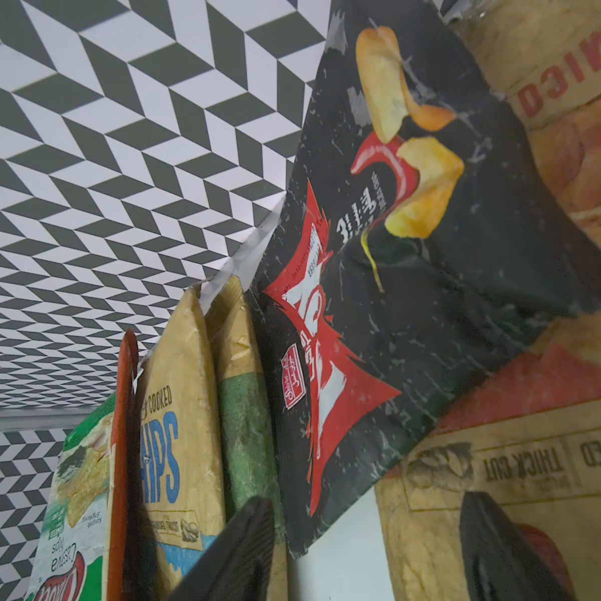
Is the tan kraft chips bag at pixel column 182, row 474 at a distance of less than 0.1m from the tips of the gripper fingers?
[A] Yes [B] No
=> B
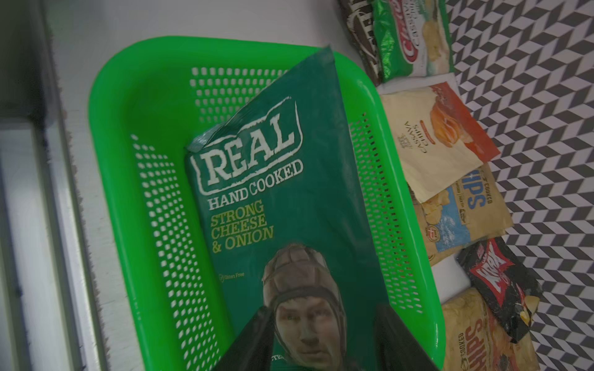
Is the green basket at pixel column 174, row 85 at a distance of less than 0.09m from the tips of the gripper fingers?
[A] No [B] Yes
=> A
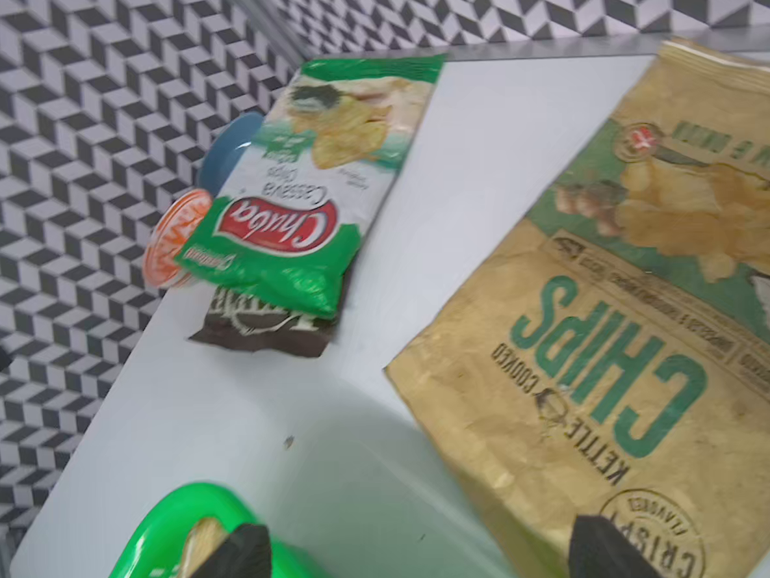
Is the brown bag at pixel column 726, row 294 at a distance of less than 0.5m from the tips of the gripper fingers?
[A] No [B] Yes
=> B
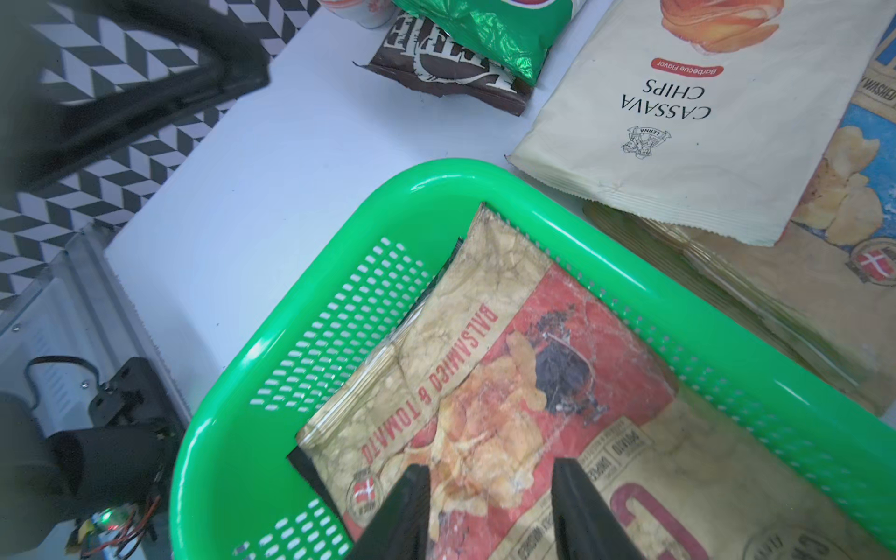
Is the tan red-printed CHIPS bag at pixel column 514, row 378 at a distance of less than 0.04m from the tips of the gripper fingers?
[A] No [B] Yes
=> A
